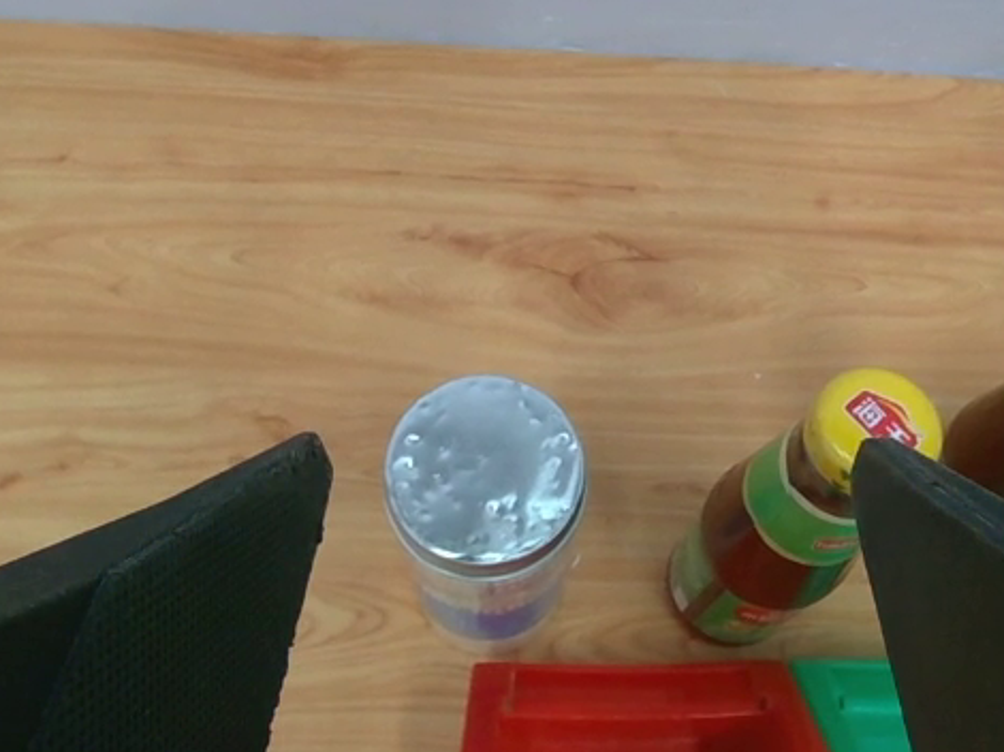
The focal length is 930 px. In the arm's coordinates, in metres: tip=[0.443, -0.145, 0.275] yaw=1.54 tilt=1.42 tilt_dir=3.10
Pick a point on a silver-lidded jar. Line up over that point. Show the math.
Silver-lidded jar: pixel (483, 451)
Going straight down, the gripper lands at: (543, 692)
Offset right in the picture ≈ -0.022 m
Offset up in the picture ≈ 0.044 m
Picture right, in the arm's axes = (cos(yaw), sin(yaw)) = (cos(1.54), sin(1.54)) = (0.031, 1.000)
Picture up, in the arm's axes = (-sin(yaw), cos(yaw)) = (-1.000, 0.031)
Move = offset right · picture right + offset up · picture up = -0.022 · (0.031, 1.000) + 0.044 · (-1.000, 0.031) = (-0.045, -0.021) m
Goal = tip + move = (0.443, -0.145) + (-0.045, -0.021) = (0.398, -0.166) m
Length of the move = √((-0.045)² + (-0.021)²) = 0.050 m
Lined up to begin with (within 0.02 m)? 0.050 ≥ 0.02, so no
